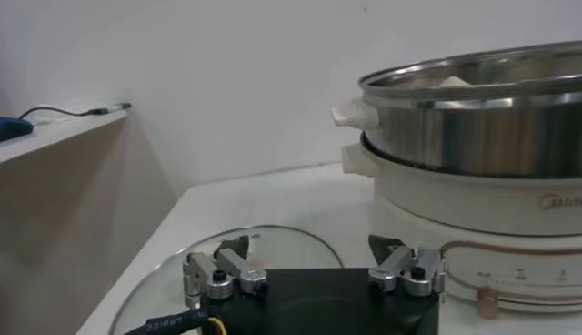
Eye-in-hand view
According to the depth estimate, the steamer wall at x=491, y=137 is twenty-three centimetres from the camera.
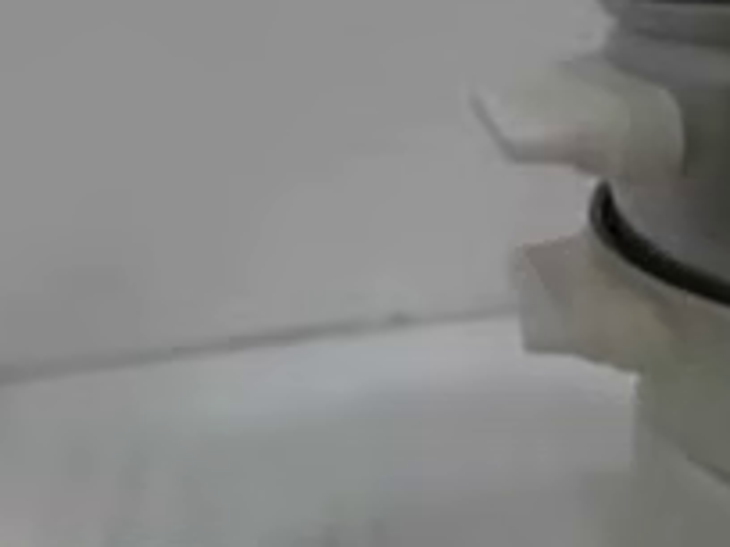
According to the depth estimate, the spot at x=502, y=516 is fifty centimetres from the camera.
